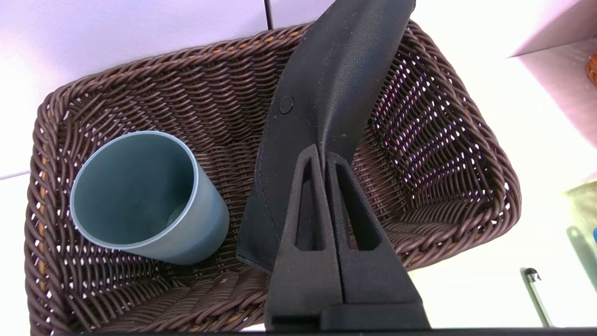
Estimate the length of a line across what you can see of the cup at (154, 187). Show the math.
True size ≈ 7.3 cm
Endpoints: (139, 254), (167, 134)
Apparent size = √((167 - 139)² + (254 - 134)²) = 123 px
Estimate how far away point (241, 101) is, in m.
0.276
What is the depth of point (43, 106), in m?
0.215
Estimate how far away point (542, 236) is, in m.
0.265
